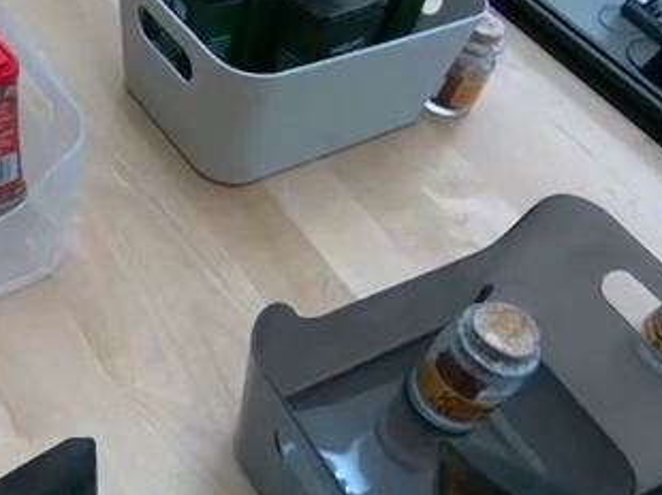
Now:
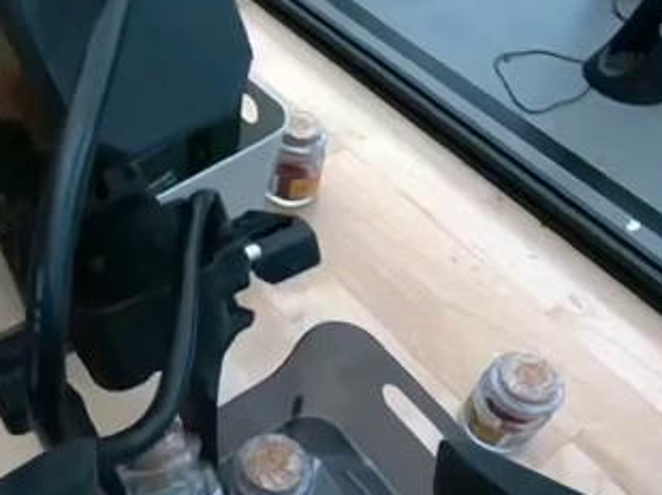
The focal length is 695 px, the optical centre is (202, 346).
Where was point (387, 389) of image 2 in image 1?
[612, 276]
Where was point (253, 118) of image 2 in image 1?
[433, 9]
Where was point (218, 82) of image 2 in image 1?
moved
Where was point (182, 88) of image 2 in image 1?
moved
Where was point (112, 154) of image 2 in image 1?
moved
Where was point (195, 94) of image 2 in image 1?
moved
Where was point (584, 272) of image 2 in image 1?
out of view
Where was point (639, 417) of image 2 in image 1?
out of view
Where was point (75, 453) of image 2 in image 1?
on the gripper
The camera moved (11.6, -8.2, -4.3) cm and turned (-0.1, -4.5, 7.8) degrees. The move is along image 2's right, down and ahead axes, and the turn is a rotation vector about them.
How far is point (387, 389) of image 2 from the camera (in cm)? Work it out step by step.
In image 1: (612, 276)
Lens distortion: small
Corrected for the turn = (612, 276) rotated by (0.1, 4.5, -7.8) degrees = (675, 209)
Parallax in x = 675 - 387 = 288 px
Pixels from centre = 675 - 202 = 473 px
Depth = (focal length × move right - pixels from centre × move ahead) / parallax = (695 × 11.6 - 473 × (-4.3)) / 288 = (8062 - (-2033.9)) / 288 = 10095.9 / 288 = 35.1 cm
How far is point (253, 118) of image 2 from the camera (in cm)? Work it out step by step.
In image 1: (433, 9)
Lens distortion: small
Corrected for the turn = (433, 9) rotated by (0.1, 4.5, -7.8) degrees = (445, -35)
Parallax in x = 445 - 253 = 192 px
Pixels from centre = 445 - 202 = 243 px
Depth = (focal length × move right - pixels from centre × move ahead) / parallax = (695 × 11.6 - 243 × (-4.3)) / 192 = (8062 - (-1044.9)) / 192 = 9106.9 / 192 = 47.4 cm
